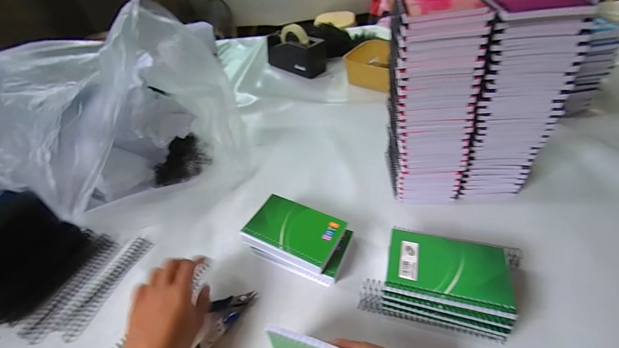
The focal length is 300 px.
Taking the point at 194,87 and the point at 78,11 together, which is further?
the point at 78,11

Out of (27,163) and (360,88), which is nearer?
(27,163)

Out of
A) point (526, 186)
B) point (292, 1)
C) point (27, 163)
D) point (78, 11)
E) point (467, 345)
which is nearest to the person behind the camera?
point (467, 345)

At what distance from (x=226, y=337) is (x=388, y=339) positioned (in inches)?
7.59

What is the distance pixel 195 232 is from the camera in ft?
1.618

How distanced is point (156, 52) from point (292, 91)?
0.386 m

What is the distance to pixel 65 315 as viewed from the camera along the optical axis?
0.405m

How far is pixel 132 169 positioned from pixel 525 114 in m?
0.639

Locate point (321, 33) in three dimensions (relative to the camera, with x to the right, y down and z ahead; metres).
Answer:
(0.041, -0.466, 0.978)

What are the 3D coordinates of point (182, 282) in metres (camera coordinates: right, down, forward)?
(-0.145, 0.124, 0.337)

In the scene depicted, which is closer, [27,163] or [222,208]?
[27,163]

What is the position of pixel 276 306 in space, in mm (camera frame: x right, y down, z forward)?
(-42, 172, 385)

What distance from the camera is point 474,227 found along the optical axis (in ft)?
1.468

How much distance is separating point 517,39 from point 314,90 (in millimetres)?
579

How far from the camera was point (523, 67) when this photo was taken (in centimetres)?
33.8

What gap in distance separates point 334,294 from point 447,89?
0.294 meters

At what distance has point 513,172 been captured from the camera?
443 millimetres

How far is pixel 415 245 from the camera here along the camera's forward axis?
0.364 meters

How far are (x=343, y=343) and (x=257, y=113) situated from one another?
2.012 feet

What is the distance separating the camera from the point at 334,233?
400 millimetres

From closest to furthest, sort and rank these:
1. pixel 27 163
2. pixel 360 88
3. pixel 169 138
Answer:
1. pixel 27 163
2. pixel 169 138
3. pixel 360 88

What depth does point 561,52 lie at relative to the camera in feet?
1.052

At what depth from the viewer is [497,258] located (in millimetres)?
339
